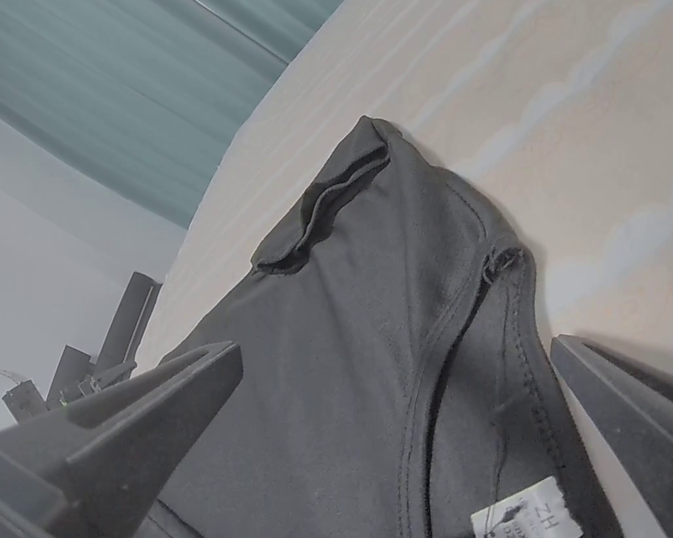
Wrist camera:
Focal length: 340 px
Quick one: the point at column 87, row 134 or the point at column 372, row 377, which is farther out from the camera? the point at column 87, row 134
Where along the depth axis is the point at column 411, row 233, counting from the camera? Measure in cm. about 15.3 centimetres
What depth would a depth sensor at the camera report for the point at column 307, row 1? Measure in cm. about 113.9 centimetres
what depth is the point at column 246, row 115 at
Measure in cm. about 167.8 centimetres
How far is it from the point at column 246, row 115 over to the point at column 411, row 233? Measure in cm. about 179.6 centimetres
